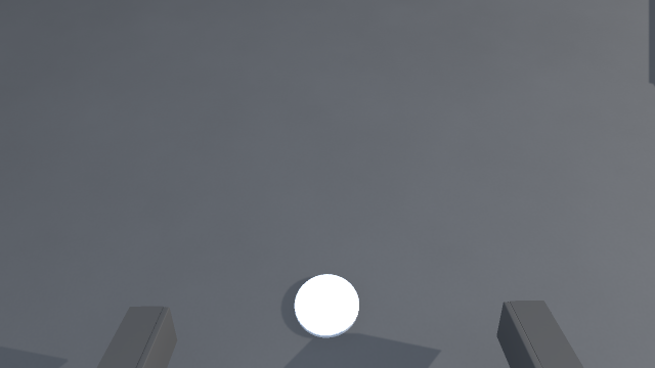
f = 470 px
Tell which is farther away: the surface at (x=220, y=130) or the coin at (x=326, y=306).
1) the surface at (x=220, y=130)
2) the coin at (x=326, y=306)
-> 1
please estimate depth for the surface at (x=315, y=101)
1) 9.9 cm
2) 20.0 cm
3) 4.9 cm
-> 2
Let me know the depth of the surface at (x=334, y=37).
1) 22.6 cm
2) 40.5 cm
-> 1
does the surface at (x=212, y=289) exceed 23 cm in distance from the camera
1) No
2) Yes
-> 1
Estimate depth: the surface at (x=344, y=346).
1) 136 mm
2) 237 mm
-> 1
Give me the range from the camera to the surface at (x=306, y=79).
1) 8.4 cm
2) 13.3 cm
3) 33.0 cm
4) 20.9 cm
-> 4
